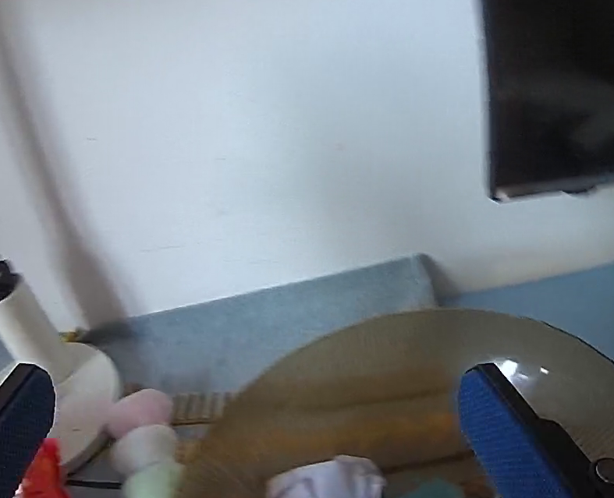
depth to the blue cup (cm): no blue cup visible
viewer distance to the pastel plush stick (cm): 32.4
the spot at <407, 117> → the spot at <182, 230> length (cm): 20.7
